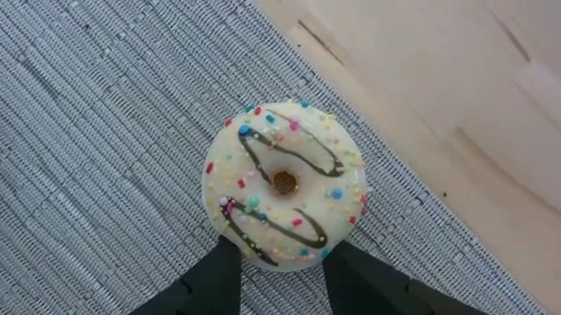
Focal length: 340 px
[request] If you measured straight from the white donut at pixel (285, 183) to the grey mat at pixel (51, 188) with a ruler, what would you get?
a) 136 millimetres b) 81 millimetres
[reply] b
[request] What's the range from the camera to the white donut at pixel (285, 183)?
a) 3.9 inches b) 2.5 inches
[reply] a
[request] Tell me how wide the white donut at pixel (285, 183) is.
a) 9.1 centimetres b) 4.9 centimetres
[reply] b
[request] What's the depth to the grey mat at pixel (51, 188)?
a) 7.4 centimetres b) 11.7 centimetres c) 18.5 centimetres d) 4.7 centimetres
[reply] b
